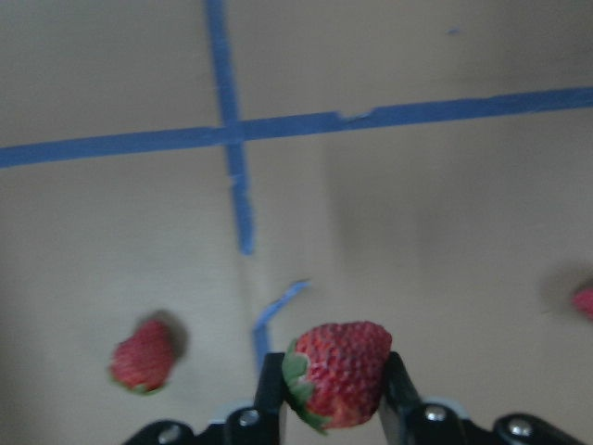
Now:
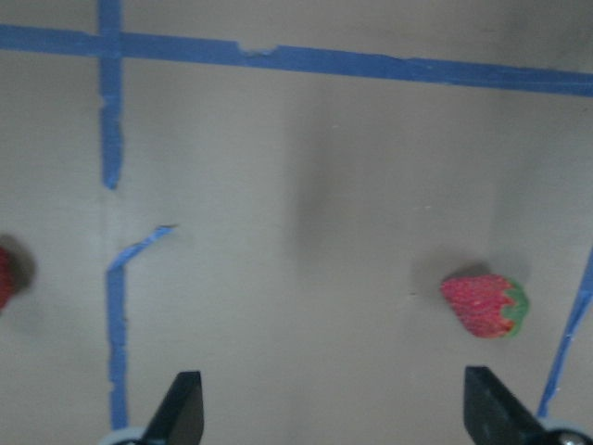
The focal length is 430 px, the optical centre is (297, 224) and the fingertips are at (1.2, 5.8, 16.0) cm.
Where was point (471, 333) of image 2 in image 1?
out of view
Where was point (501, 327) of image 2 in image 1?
out of view
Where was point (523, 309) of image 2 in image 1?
out of view
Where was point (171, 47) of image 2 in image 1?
[283, 126]
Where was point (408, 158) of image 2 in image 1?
[509, 184]
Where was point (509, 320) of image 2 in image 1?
out of view
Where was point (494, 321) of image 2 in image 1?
out of view
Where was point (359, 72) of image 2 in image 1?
[448, 117]
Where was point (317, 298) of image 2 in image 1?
[449, 331]
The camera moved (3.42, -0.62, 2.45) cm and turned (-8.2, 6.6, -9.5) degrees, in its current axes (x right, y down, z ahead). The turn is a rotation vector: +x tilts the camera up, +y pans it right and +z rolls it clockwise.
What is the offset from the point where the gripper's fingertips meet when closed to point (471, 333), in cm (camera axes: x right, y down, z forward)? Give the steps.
Same point in image 1: out of view, so can't triangulate
Depth by eye ≈ 20.7 cm
Right of the camera = (x - centre x) × depth / focal length = (471 - 297) × 20.7 / 430 = 8.4 cm
Down from the camera = (y - centre y) × depth / focal length = (333 - 224) × 20.7 / 430 = 5.2 cm
From the fingertips = (right, down, depth) - fingertips = (8.4, 5.2, 20.7) - (1.2, 5.8, 16.0) = (7.2, -0.6, 4.7) cm
Between the fingers? no
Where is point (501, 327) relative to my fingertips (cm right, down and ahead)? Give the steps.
Same point in image 1: out of view, so can't triangulate
Depth by eye ≈ 19.6 cm
Right of the camera = (x - centre x) × depth / focal length = (501 - 297) × 19.6 / 430 = 9.3 cm
Down from the camera = (y - centre y) × depth / focal length = (327 - 224) × 19.6 / 430 = 4.7 cm
From the fingertips = (right, down, depth) - fingertips = (9.3, 4.7, 19.6) - (1.2, 5.8, 16.0) = (8.1, -1.1, 3.6) cm
Between the fingers? no
